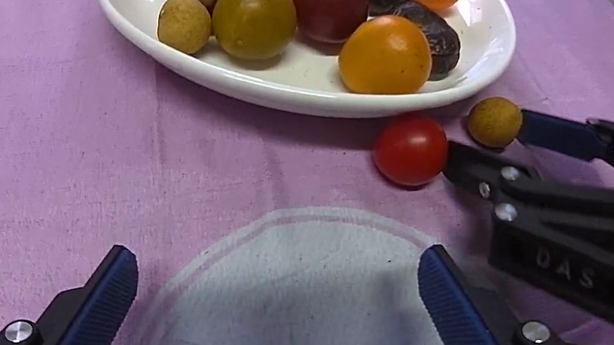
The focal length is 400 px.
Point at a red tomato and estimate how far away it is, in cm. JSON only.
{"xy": [410, 150], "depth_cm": 14.9}
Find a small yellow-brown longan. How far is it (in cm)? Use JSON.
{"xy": [494, 121], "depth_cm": 16.6}
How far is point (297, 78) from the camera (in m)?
0.183
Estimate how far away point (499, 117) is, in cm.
16.5
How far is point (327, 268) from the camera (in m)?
0.137
